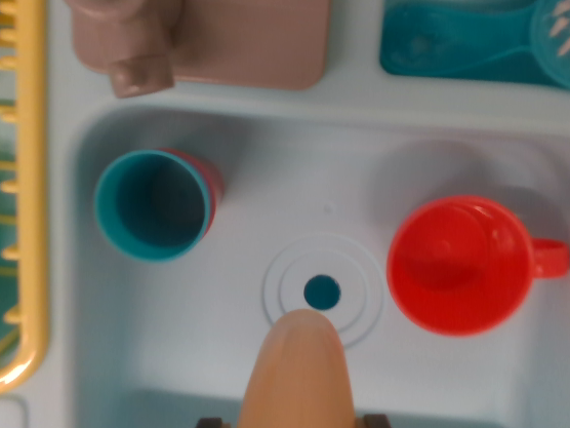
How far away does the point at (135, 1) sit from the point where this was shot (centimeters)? around 16.5 cm
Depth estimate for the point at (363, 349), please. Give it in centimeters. around 30.6 cm
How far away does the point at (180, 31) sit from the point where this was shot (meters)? around 0.204 m
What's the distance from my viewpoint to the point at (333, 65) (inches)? around 8.7 in
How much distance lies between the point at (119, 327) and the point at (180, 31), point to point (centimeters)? around 15.0 cm
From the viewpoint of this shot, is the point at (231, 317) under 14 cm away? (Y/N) N
